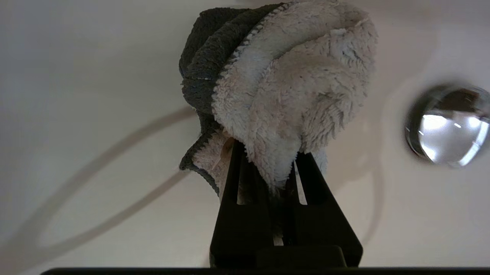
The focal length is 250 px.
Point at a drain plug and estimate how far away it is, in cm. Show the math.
Location: (447, 126)
Endpoints: (446, 82), (446, 165)
Apparent span = 165 - 82 = 83 px
Physical span ≈ 7.4 cm
Depth = focal length · physical span / apparent span = 250 · 7.4 / 83 = 22.3 cm
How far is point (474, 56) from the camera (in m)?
0.208
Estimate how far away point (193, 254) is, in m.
0.192
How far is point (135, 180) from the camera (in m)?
0.166
